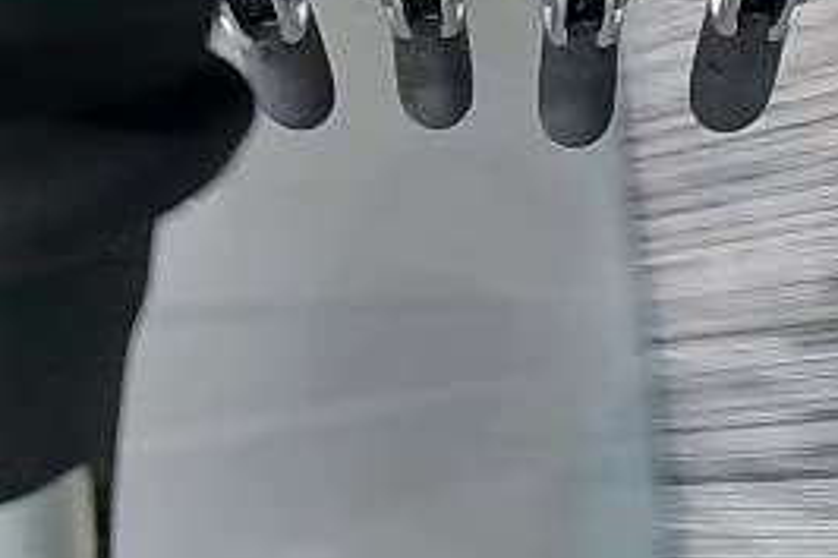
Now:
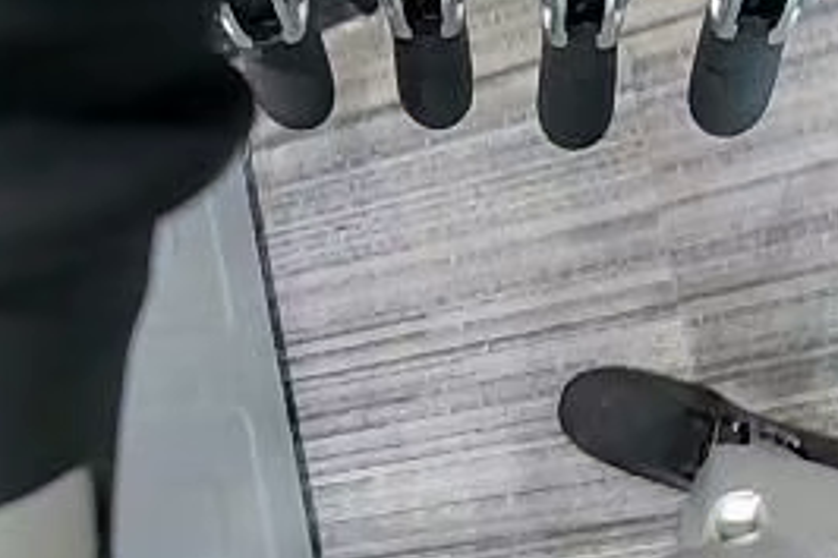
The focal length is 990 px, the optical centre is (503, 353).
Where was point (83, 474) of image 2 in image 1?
on the gripper
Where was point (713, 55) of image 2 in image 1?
on the gripper
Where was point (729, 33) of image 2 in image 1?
on the gripper
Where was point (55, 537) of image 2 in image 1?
on the gripper
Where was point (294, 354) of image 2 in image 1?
[638, 129]
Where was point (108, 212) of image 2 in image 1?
on the gripper
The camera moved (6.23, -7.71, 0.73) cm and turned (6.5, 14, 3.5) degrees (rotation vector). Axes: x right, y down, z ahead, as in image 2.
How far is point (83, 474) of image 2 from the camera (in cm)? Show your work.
Same point in image 1: it moves with the camera, so can't triangulate
Depth by eye ≈ 6.1 cm
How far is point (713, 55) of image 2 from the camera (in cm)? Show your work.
Same point in image 1: it moves with the camera, so can't triangulate
Depth by eye ≈ 18.2 cm
